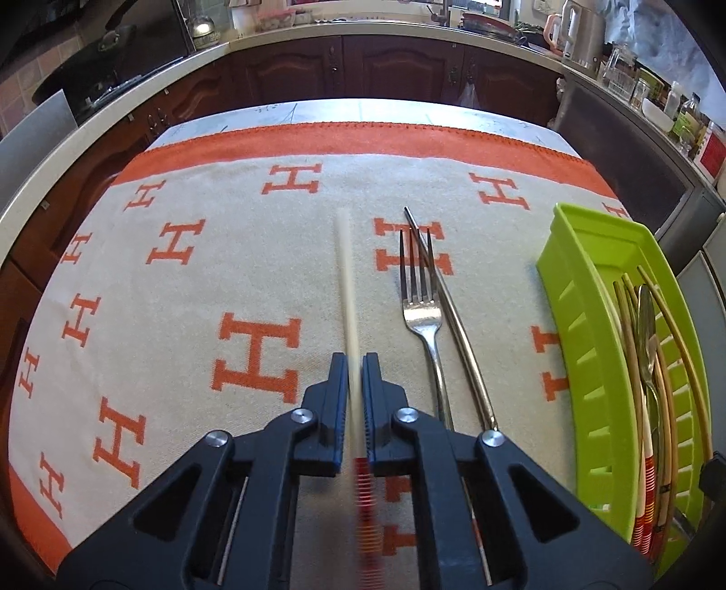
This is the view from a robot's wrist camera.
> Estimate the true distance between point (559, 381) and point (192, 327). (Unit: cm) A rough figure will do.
21 cm
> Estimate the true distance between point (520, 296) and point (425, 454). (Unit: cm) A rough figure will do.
13 cm
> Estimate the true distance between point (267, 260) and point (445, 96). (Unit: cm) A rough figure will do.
86 cm
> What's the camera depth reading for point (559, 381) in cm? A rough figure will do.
12 cm
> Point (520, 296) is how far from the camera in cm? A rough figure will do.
15 cm
